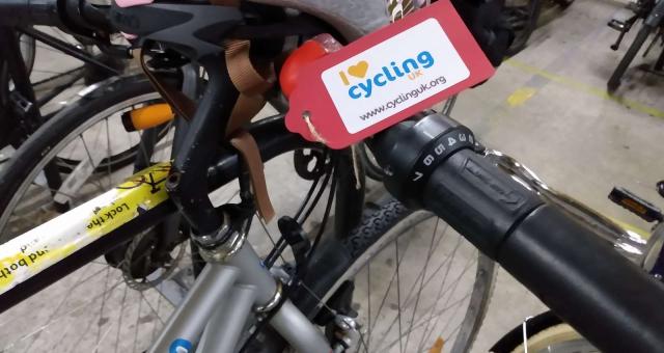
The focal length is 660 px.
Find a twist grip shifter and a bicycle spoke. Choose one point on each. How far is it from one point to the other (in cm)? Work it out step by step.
Twist grip shifter: at (451, 179), depth ≈ 24.0 cm
Bicycle spoke: at (412, 289), depth ≈ 77.0 cm
Offset in the image plane ≈ 13.9 cm
Depth offset = 77.0 - 24.0 = 53.0 cm
Straight-line distance = √(offset in the image plane² + depth offset²) = √(13.9² + 53.0²) = 54.8 cm
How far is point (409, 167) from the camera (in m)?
0.245
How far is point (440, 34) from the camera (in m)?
0.245
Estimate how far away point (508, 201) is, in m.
0.233
